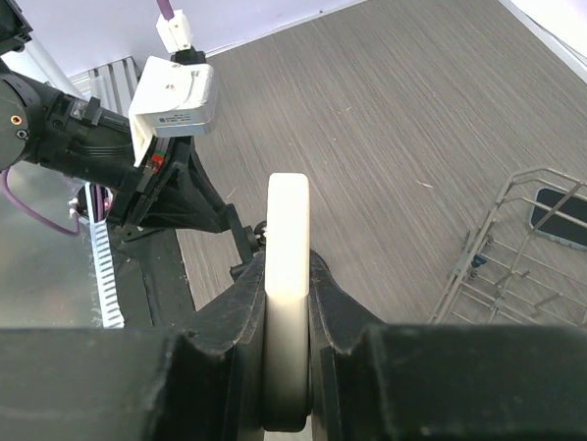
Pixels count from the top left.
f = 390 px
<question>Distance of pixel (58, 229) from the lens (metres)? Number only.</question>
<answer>0.595</answer>
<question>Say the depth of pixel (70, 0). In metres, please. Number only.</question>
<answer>0.644</answer>
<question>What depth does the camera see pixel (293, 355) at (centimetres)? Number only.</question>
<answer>9.8</answer>
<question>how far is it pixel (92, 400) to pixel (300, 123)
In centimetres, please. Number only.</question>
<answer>64.3</answer>
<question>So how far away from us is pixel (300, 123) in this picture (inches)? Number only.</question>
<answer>25.5</answer>
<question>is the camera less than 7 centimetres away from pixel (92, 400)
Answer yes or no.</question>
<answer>Yes.</answer>
